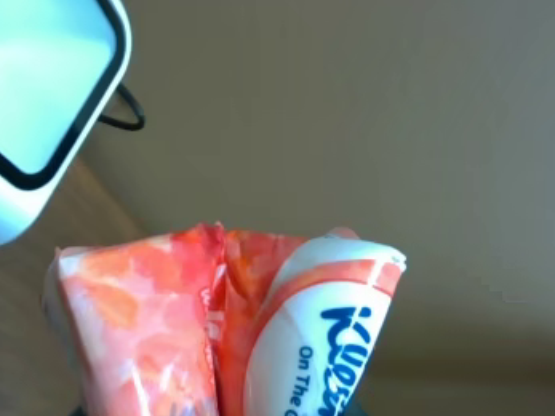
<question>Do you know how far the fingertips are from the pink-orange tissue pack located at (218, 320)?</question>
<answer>2.1 centimetres.</answer>
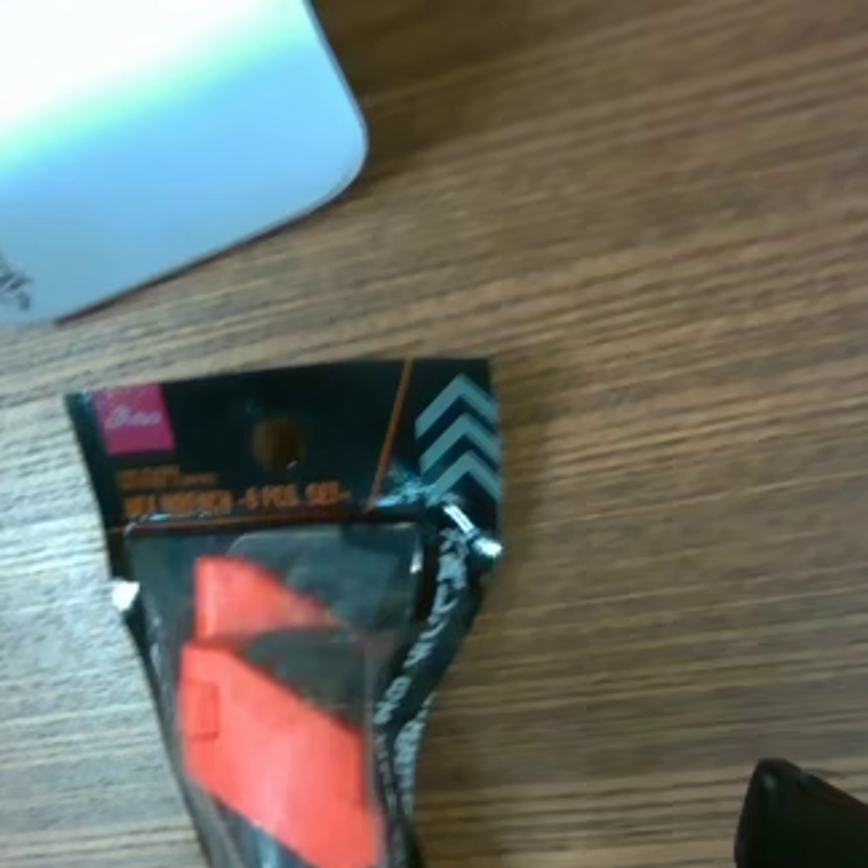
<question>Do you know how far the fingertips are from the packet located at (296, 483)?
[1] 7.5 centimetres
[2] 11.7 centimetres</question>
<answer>[1] 7.5 centimetres</answer>
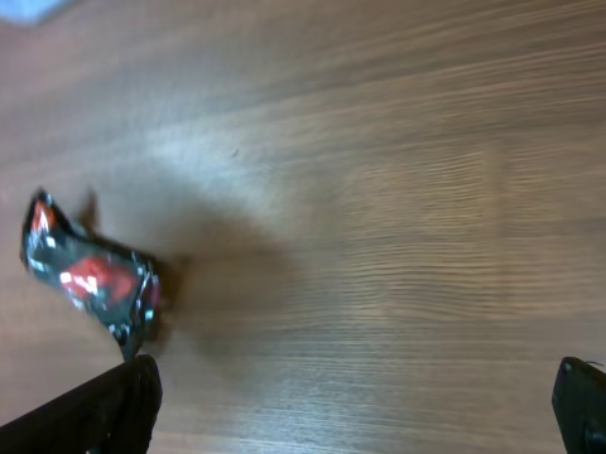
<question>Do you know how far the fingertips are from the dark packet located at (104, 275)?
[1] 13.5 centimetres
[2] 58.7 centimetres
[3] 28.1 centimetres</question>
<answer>[3] 28.1 centimetres</answer>
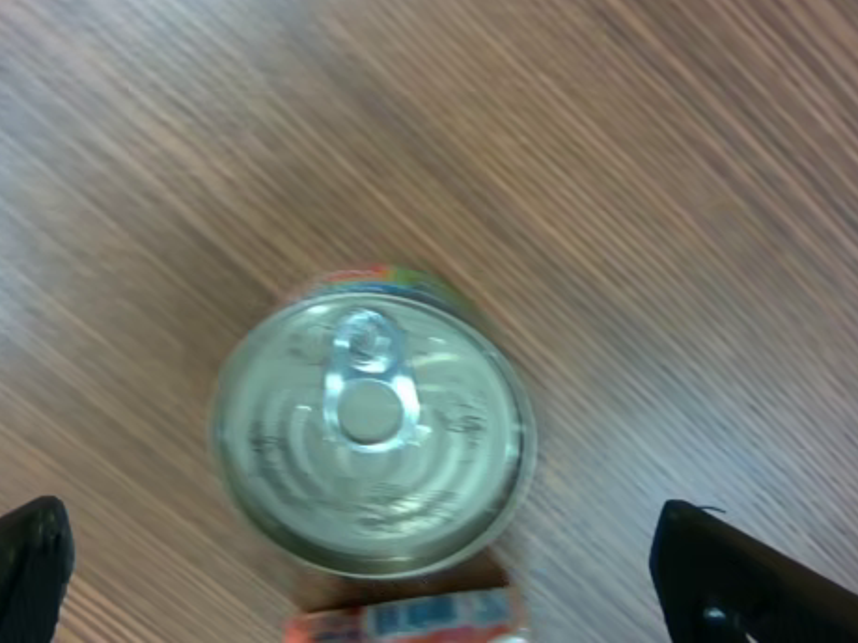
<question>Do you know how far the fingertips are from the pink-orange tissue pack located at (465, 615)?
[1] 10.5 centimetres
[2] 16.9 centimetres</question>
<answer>[1] 10.5 centimetres</answer>
